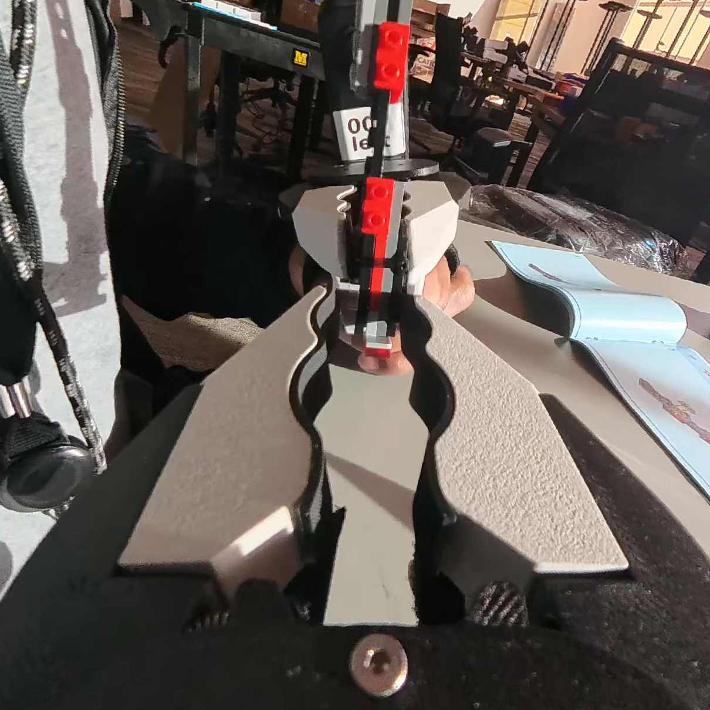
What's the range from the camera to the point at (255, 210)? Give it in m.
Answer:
0.348
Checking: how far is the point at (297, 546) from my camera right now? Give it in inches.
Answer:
2.8
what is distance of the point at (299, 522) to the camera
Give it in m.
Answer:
0.072
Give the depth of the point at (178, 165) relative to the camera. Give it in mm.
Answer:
358
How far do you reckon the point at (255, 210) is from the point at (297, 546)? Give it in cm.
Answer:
31.3
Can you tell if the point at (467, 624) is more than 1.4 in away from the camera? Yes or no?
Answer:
yes
